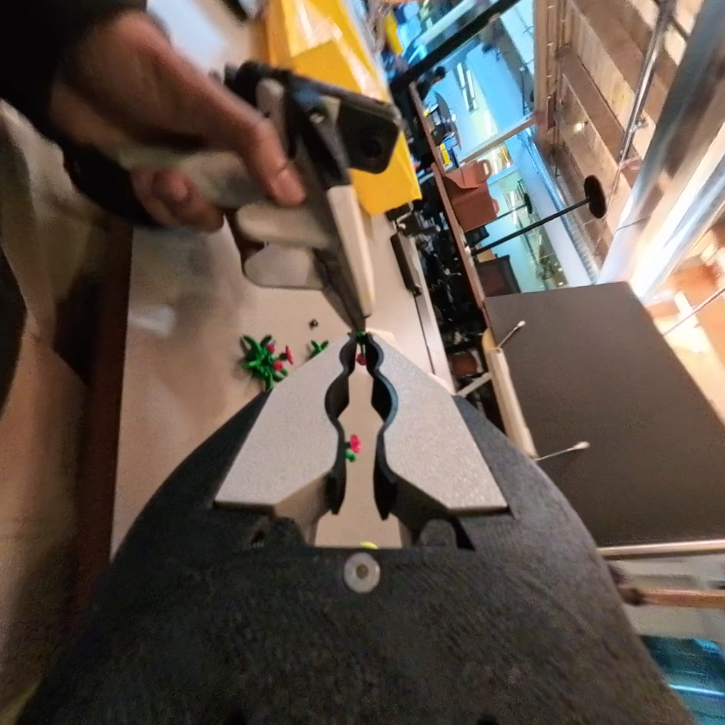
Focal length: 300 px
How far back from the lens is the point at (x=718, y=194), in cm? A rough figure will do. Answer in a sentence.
The distance between the lens and the point at (x=718, y=194) is 258 centimeters.
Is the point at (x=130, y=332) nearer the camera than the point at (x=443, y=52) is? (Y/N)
Y.
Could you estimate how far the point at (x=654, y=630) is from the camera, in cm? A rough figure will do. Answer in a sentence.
The point at (x=654, y=630) has a depth from the camera of 417 centimeters.
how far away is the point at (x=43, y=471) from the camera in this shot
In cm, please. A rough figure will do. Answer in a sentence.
Measured from the camera, the point at (x=43, y=471) is 13 centimeters away.
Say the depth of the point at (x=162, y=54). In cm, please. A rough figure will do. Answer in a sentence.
The point at (x=162, y=54) lies at roughly 13 centimeters from the camera.
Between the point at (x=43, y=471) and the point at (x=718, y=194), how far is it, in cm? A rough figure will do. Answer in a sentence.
The real-world distance between the point at (x=718, y=194) and the point at (x=43, y=471) is approximately 426 centimeters.
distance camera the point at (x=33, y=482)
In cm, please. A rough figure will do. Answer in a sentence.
Relative to the camera, the point at (x=33, y=482) sits at a depth of 13 centimeters.
